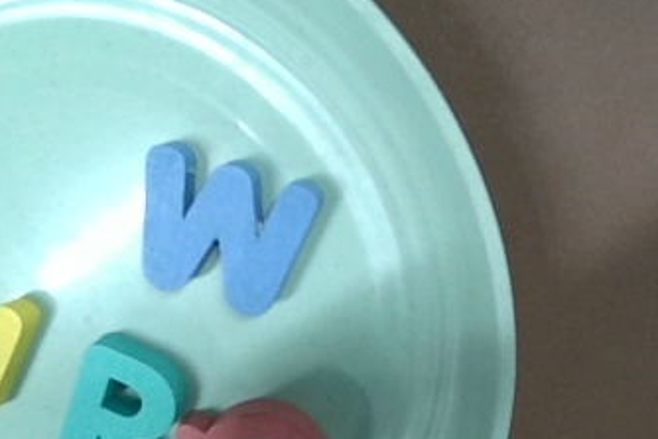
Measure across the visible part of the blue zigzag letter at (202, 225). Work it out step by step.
Actual span ≈ 3.4 cm
Opposite edges: (146, 209), (295, 253)
Apparent span = √((295 − 146)² + (253 − 209)²) = 155 px
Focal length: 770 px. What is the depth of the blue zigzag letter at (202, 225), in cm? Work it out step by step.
Depth = focal length × actual span ÷ apparent span = 770 × 3.4 ÷ 155 = 16.9 cm
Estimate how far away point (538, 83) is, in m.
0.157
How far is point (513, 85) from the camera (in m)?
0.158
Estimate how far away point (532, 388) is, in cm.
17.3
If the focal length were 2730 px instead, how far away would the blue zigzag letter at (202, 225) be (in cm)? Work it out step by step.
Depth = focal length × actual span ÷ apparent span = 2730 × 3.4 ÷ 155 = 59.9 cm
